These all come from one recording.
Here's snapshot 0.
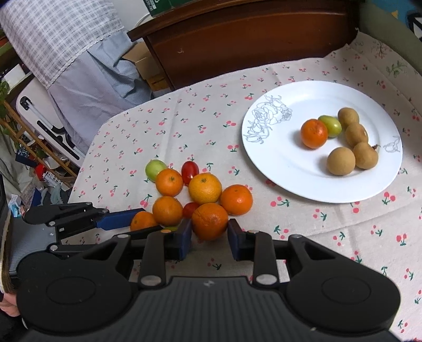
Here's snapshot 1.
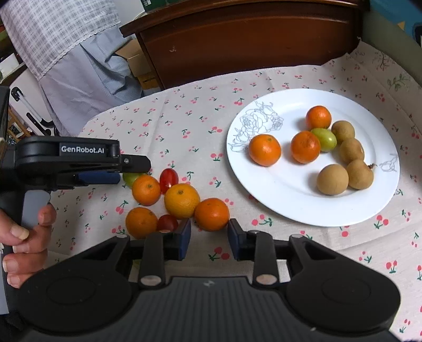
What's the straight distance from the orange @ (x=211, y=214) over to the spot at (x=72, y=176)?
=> approx. 0.163 m
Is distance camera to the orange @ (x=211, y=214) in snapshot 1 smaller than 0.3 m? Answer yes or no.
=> yes
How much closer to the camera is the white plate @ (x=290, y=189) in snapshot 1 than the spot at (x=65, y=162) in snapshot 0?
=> 0.604 m
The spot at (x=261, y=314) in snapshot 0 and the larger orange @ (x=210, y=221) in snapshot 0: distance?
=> approx. 0.099 m
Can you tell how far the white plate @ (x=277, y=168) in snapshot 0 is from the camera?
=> approx. 0.188 m
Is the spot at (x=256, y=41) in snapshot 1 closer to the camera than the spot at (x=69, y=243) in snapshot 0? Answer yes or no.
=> no
